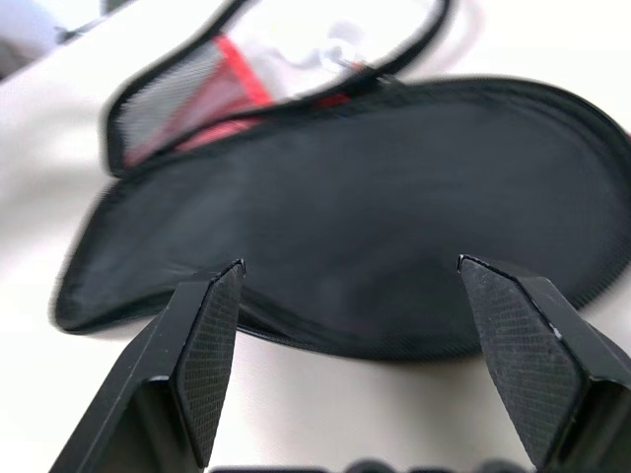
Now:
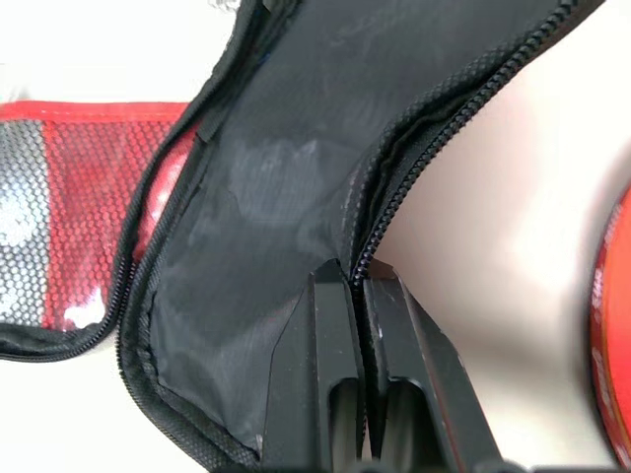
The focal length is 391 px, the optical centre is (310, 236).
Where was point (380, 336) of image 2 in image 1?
on the gripper
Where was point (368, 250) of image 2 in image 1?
on the gripper
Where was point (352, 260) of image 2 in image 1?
on the gripper
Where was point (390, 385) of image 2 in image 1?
on the gripper
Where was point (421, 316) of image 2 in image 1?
on the gripper
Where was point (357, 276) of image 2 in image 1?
on the gripper
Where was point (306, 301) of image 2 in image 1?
on the gripper
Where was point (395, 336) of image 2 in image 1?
on the gripper
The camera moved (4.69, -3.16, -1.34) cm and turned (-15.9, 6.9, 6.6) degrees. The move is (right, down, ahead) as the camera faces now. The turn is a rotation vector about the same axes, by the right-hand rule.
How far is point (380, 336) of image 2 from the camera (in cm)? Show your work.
Match in image 1: it moves with the camera, so can't triangulate
Estimated depth ≈ 6.7 cm
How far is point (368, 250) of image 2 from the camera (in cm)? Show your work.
Match in image 1: it moves with the camera, so can't triangulate
Estimated depth ≈ 8.0 cm
